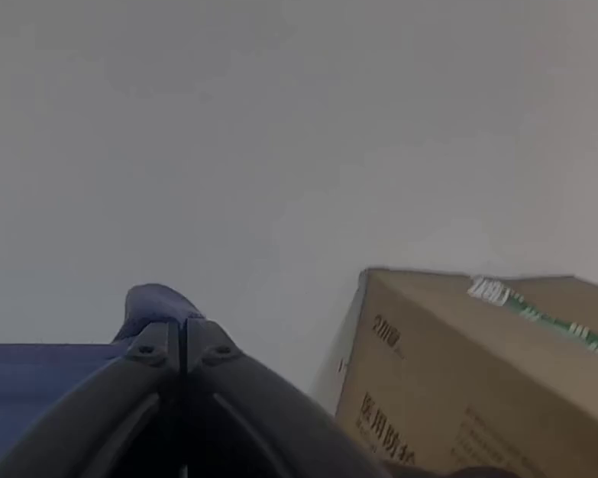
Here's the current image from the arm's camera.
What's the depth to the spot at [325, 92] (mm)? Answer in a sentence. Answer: Looking through the camera, the spot at [325, 92] is about 685 millimeters away.
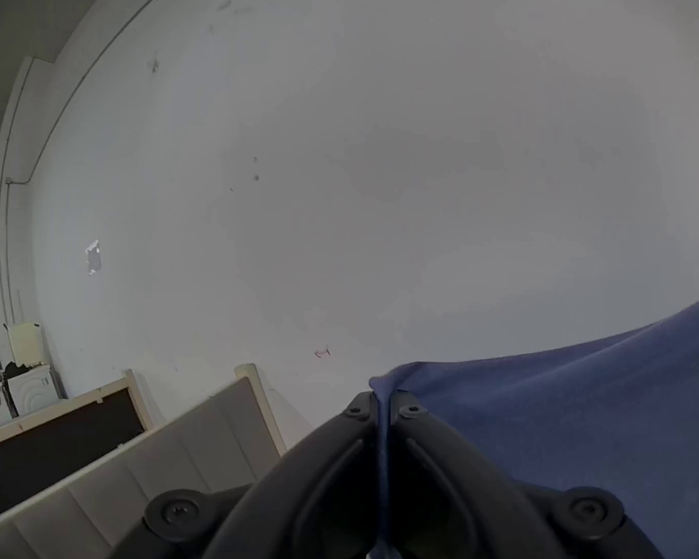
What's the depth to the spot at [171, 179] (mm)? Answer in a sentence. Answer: Looking through the camera, the spot at [171, 179] is about 942 millimeters away.
